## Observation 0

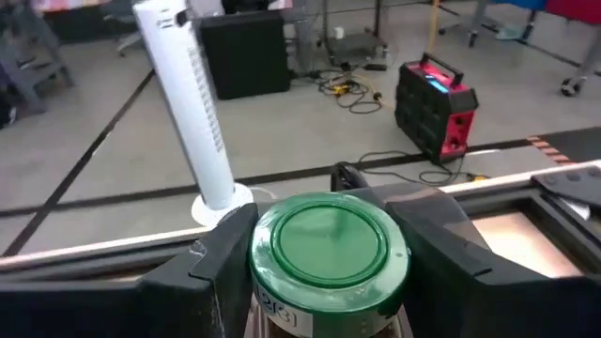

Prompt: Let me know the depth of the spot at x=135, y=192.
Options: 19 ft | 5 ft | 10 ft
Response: 5 ft

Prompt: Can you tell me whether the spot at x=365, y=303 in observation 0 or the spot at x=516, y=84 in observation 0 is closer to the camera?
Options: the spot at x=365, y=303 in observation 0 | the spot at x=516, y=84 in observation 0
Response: the spot at x=365, y=303 in observation 0

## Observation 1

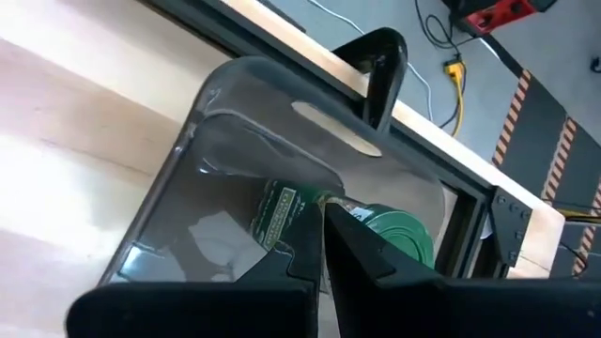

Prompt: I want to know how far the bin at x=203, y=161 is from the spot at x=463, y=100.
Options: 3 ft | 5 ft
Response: 5 ft

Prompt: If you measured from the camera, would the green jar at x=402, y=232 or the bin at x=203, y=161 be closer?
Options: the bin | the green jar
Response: the green jar

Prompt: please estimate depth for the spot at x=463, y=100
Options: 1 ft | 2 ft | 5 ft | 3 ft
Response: 5 ft

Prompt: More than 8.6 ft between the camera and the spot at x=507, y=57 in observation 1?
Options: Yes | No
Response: No

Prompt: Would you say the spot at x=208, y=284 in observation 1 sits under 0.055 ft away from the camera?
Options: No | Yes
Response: No

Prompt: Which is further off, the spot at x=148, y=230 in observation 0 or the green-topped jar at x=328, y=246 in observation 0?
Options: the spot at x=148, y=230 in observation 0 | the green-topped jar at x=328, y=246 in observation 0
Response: the spot at x=148, y=230 in observation 0

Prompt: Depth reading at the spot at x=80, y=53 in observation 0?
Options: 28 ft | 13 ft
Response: 13 ft

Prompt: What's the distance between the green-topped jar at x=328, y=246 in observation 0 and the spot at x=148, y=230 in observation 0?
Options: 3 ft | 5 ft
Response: 5 ft

